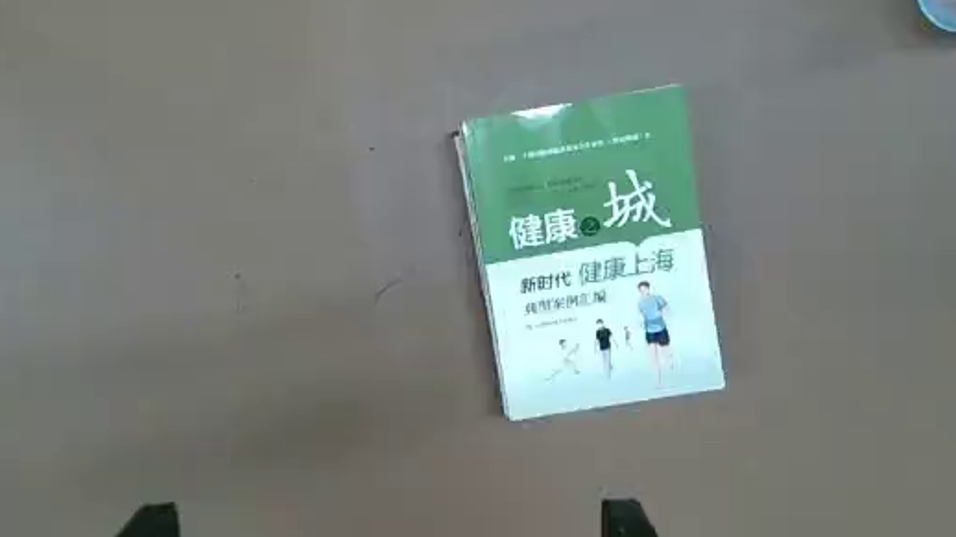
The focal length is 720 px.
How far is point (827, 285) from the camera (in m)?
0.604
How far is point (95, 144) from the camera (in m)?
0.594
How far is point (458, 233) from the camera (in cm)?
59.9
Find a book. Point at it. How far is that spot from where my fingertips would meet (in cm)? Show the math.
Where the fingertips would meet: at (396, 504), depth: about 15.6 cm
Book: at (584, 205), depth: about 55.5 cm
Forward = object depth - fingertip depth = 55.5 - 15.6 = 39.9 cm
Right of the fingertips: about 12.3 cm
Down from the fingertips: about -9.2 cm
Total distance = sqrt(forward^2 + right^2 + down^2) = sqrt(39.9^2 + 12.3^2 + (-9.2)^2) = 42.8 cm
